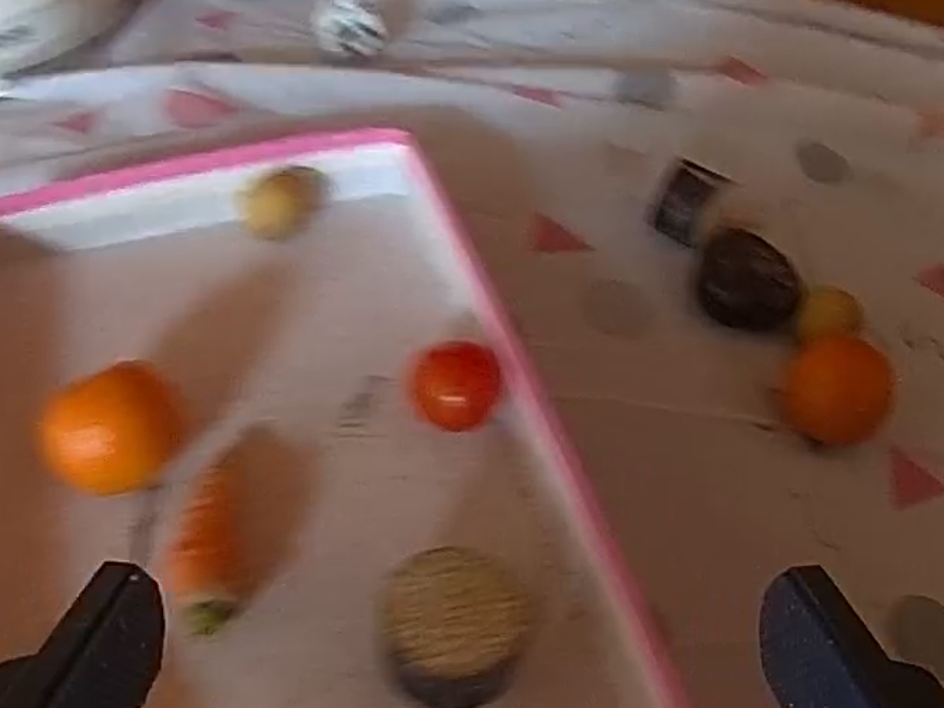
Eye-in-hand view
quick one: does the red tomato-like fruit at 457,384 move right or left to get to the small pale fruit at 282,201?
left
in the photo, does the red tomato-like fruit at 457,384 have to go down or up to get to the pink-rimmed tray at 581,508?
down
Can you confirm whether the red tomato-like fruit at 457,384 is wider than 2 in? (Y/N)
N
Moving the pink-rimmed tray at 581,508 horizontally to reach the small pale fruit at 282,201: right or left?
left
